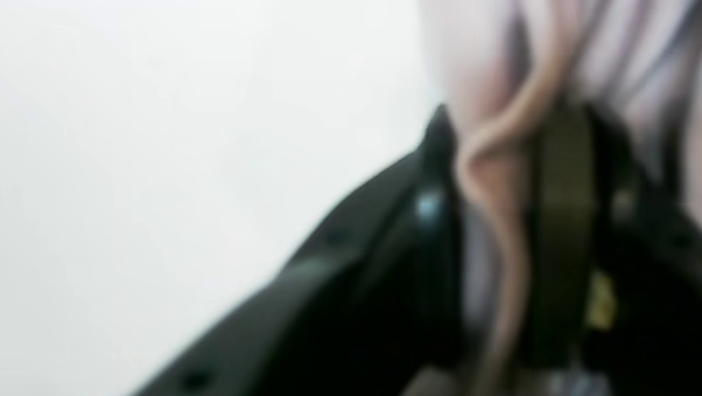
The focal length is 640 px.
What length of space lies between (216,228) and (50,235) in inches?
1.02

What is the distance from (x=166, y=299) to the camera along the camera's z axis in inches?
5.11

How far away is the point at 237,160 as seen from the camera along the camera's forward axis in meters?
0.122

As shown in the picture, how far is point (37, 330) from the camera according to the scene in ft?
0.423

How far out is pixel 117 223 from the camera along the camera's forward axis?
0.124 meters

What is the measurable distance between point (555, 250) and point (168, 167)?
2.73 inches

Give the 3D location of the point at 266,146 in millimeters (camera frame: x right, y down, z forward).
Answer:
(-14, -9, 121)

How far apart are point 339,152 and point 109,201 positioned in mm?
40

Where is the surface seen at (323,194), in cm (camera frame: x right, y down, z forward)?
(-0.4, -0.1, 12.5)

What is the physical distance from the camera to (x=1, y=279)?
12.5cm

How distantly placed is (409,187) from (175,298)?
0.182 feet

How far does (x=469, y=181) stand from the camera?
93mm

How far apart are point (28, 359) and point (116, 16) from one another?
63 millimetres

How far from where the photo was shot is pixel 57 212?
0.401 feet

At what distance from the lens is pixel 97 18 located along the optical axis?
112 mm

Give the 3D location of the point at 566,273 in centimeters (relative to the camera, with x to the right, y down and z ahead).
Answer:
(3.2, 1.1, 9.1)

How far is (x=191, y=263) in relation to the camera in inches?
5.04
